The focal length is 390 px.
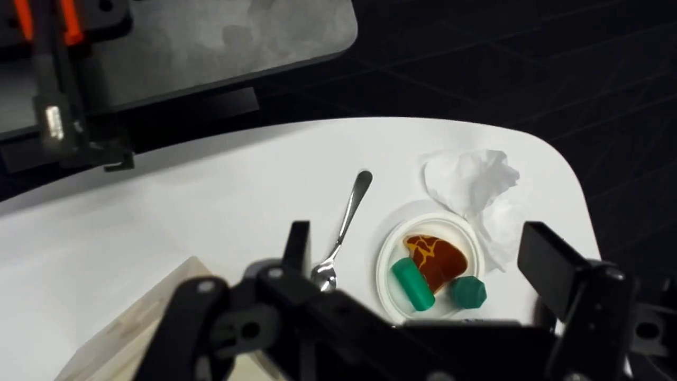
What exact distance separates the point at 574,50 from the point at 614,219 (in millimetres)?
704

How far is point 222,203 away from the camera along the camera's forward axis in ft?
1.393

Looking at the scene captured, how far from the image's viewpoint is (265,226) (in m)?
0.440

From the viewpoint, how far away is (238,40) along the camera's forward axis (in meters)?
0.270

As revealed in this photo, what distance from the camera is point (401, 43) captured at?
4.157ft

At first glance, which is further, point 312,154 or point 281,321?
point 312,154

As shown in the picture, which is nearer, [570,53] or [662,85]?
[570,53]

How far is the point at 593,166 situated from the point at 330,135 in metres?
1.493

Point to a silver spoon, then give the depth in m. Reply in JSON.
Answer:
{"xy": [346, 216], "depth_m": 0.468}

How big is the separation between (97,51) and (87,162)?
7.0cm

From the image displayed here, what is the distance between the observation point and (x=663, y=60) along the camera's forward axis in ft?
5.356

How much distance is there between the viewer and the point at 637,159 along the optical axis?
1618 mm

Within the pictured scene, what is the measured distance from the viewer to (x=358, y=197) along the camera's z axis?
0.472 meters

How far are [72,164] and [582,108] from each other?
1717 mm

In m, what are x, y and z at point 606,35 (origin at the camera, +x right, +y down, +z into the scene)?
(1.048, -0.618, 1.534)

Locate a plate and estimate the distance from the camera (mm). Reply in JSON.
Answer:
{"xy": [385, 278], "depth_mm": 472}

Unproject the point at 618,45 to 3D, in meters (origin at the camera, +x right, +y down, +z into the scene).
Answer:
(1.106, -0.585, 1.554)

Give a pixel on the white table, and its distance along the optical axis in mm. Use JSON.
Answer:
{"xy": [238, 211], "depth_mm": 430}

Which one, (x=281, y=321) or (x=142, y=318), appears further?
(x=142, y=318)

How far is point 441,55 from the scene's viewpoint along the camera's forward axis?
4.313ft
